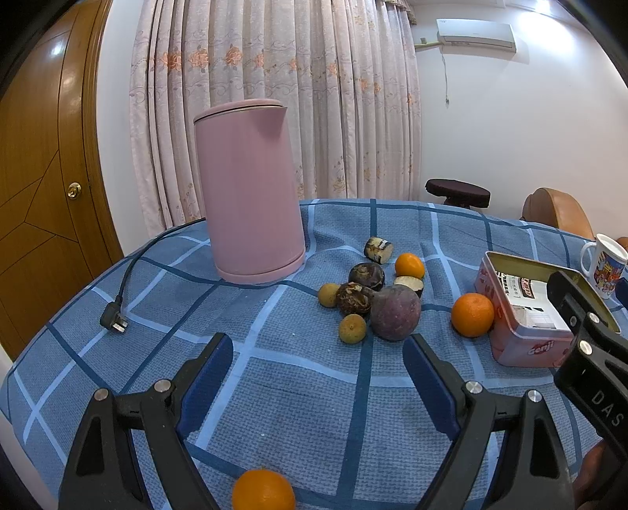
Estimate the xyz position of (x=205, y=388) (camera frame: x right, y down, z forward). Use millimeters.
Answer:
(-42, 44, 76)

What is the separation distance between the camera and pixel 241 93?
2.551 feet

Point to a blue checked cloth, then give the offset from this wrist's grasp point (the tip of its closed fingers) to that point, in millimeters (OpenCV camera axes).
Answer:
(275, 392), offset (-31, 60, 37)

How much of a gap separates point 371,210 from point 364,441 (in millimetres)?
343

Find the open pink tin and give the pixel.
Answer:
(522, 338)

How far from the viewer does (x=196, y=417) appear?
0.06 metres

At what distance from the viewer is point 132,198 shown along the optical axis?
0.67 m

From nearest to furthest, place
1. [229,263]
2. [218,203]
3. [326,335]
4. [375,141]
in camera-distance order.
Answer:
[326,335] < [218,203] < [229,263] < [375,141]

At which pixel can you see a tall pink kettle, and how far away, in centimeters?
[249, 192], 25.8 centimeters

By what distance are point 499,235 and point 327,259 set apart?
0.31m

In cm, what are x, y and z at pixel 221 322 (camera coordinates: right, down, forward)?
(-10.0, 5.5, 23.7)

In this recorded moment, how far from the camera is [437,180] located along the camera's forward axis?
1955 mm

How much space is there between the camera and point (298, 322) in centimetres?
23.4

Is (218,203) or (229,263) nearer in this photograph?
(218,203)

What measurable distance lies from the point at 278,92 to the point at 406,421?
131.3 cm

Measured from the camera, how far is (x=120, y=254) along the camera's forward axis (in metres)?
0.76

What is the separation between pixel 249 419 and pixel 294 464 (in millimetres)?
48

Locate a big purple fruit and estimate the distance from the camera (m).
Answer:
(394, 312), 0.191 m

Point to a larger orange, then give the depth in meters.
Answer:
(472, 315), 0.192 meters

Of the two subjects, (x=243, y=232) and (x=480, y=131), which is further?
(x=480, y=131)

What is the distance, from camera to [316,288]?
0.29 metres

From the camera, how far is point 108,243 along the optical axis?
0.70 m

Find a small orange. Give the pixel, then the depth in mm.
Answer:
(409,265), 288 mm
